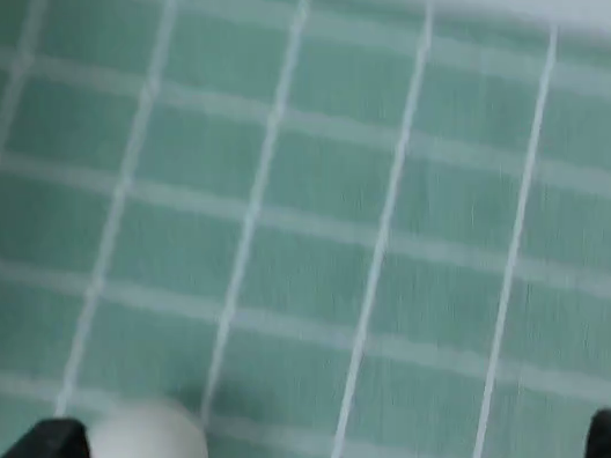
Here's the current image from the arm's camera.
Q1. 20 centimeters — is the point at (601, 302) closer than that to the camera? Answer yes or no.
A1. no

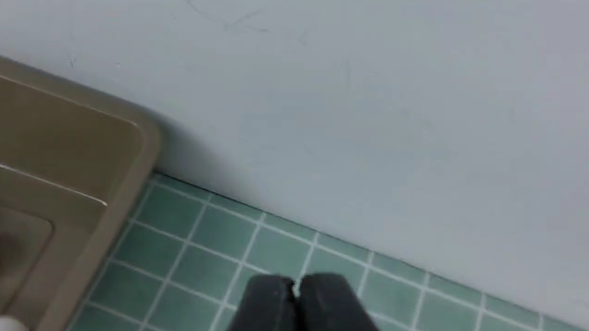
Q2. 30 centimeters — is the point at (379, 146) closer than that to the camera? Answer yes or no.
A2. no

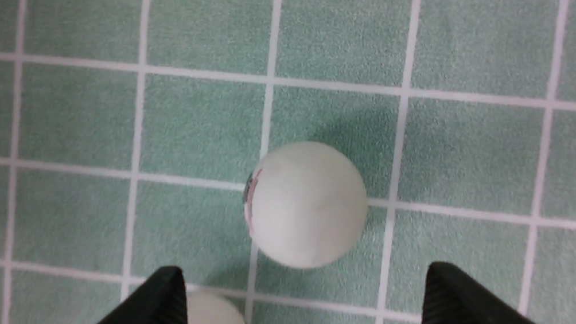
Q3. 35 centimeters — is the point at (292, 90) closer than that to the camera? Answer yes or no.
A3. yes

